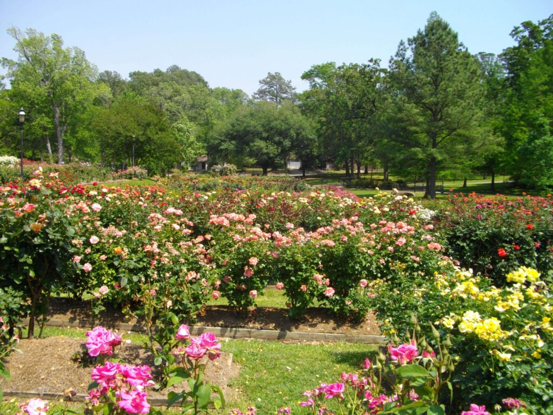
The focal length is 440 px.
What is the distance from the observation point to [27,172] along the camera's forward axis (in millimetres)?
23547

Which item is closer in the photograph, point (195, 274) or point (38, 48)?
point (195, 274)

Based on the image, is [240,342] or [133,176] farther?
[133,176]

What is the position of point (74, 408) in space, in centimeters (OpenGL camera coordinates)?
(-168, -167, -362)

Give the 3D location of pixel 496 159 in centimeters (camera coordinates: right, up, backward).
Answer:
(1551, 341, -3086)

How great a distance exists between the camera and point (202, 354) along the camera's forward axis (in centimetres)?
208

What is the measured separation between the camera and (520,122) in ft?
97.7

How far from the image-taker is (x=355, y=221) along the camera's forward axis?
859cm

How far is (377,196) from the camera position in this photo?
995 cm

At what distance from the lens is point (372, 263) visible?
5895 millimetres

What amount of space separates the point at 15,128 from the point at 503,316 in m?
51.8

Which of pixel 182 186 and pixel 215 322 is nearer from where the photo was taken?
pixel 215 322

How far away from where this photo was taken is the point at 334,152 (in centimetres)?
4538

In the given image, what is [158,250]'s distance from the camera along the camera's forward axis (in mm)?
5320

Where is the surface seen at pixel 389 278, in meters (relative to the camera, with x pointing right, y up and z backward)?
(1.54, -0.96, -5.96)

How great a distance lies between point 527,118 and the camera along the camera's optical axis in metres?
29.3

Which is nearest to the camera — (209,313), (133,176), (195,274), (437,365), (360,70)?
(437,365)

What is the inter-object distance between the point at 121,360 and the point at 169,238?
2.27 metres

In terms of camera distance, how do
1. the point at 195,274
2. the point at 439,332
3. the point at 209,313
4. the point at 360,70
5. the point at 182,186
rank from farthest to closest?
the point at 360,70 → the point at 182,186 → the point at 209,313 → the point at 195,274 → the point at 439,332

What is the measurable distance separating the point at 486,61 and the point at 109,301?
55.9 metres

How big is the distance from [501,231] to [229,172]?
78.6 feet

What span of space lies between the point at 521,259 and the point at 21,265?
7.72 metres

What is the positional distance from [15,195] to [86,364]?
2424mm
